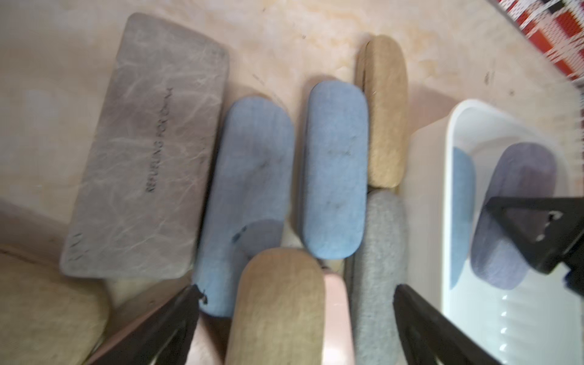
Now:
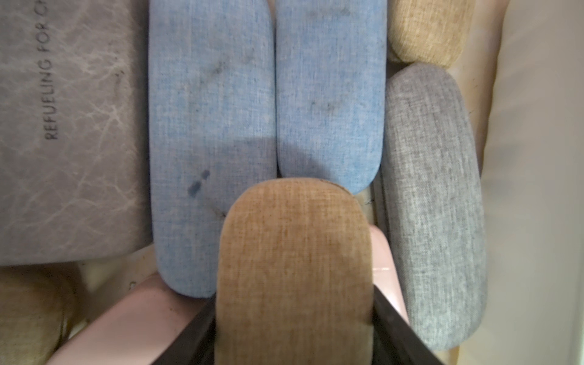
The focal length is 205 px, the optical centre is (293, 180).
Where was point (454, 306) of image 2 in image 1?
[382, 345]
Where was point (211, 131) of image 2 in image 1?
[252, 202]
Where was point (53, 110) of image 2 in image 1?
[155, 173]
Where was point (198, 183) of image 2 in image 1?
[239, 234]
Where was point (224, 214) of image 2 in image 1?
[249, 258]
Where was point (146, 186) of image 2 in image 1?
[200, 231]
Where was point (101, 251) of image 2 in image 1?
[161, 274]
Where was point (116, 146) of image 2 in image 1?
[191, 202]
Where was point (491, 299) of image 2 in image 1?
hidden
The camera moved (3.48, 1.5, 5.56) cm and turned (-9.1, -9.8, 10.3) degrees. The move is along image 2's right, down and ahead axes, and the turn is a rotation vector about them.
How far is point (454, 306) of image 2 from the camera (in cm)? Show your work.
Same point in image 1: (382, 345)
Lens distortion: small, but non-square pixels can throw off triangulation
Depth by eye ≈ 11.8 cm
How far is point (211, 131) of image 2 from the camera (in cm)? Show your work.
Same point in image 1: (252, 202)
Lens distortion: small
Without the rotation = (252, 202) rotated by (9.1, 9.8, -10.3) degrees = (289, 173)
Shift in x = 289 - 211 = 78 px
Pixels from centre = 289 - 293 = -4 px
Depth = (focal length * move right - pixels from centre * move ahead) / shift = (205 * 3.48 - (-4) * 5.56) / 78 = (713.4 - (-22.24)) / 78 = 735.64 / 78 = 9.4 cm
